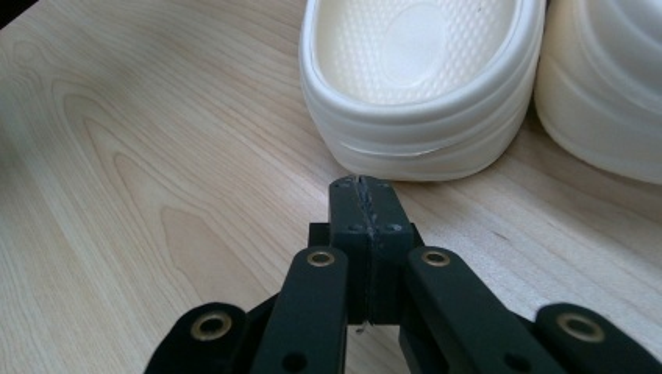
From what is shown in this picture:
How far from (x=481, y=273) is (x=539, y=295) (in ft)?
0.06

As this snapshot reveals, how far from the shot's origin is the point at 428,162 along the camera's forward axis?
0.404 feet

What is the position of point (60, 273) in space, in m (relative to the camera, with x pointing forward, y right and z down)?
(0.166, -0.133, 0.042)

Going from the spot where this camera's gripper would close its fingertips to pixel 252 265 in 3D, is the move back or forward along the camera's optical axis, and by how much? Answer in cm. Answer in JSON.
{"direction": "forward", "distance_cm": 2.8}

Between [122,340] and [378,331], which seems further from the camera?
[122,340]

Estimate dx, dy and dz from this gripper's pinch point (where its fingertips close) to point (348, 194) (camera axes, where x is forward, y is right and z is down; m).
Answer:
(-0.015, -0.003, -0.006)

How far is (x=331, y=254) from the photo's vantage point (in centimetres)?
7.5

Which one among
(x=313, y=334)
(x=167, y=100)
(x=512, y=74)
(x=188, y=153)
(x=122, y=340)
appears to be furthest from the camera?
(x=167, y=100)

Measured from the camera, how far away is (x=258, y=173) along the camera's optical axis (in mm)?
161

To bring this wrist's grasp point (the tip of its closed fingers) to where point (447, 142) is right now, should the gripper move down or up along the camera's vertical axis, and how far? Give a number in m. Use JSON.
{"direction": "up", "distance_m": 0.024}

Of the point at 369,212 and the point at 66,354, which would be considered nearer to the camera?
the point at 369,212

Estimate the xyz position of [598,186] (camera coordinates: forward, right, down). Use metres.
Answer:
(0.119, 0.095, -0.001)

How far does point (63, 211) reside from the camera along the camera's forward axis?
7.31 inches

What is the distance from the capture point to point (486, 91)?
0.349ft

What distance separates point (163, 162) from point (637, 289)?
0.673 ft

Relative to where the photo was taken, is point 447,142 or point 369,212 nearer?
point 369,212

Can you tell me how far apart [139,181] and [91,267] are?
0.05 m

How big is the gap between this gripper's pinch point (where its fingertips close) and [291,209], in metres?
0.04

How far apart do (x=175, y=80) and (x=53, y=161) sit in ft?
0.30

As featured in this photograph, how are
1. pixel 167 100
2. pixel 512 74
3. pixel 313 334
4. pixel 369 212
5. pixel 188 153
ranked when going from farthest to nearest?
1. pixel 167 100
2. pixel 188 153
3. pixel 512 74
4. pixel 369 212
5. pixel 313 334

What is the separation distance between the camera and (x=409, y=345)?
73 mm

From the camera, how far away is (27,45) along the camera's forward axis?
0.956 feet

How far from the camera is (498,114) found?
4.49 inches

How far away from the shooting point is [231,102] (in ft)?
0.62

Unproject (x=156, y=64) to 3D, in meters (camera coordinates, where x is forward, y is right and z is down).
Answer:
(0.227, -0.116, -0.083)

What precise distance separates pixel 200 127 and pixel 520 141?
157 millimetres

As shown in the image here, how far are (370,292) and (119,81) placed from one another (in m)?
0.23
